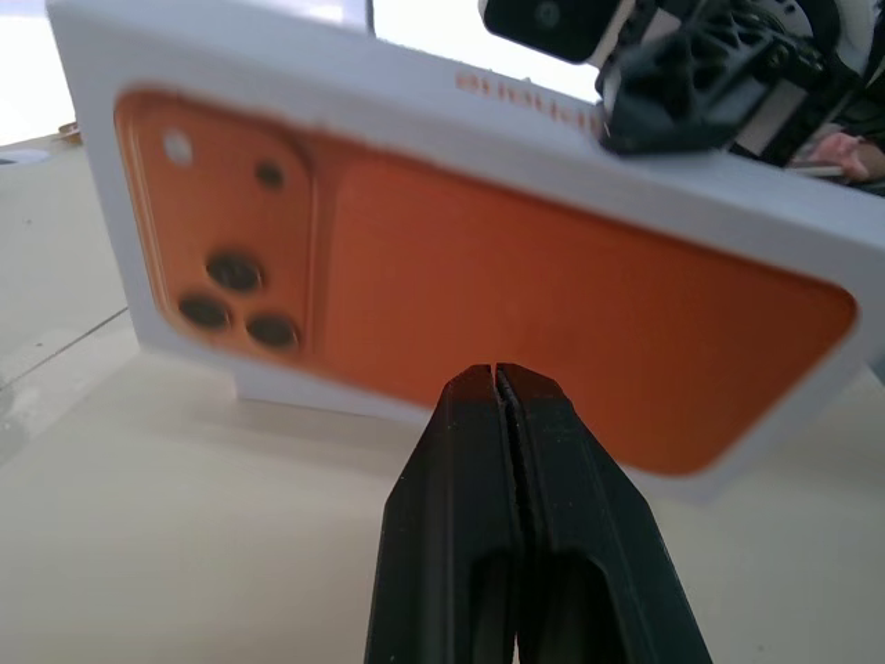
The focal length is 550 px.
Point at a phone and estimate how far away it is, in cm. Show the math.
Position in the image: (311, 249)
Edge pixels: (131, 198), (789, 385)
Span in the image = sqrt((789 - 131)**2 + (385 - 198)**2) = 684 px
Physical span ~ 17.0 cm
Distance = focal length * physical span / span in the image = 550 * 17.0 / 684 = 13.7 cm
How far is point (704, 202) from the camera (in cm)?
11.0
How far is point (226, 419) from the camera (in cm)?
22.6
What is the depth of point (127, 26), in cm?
10.6
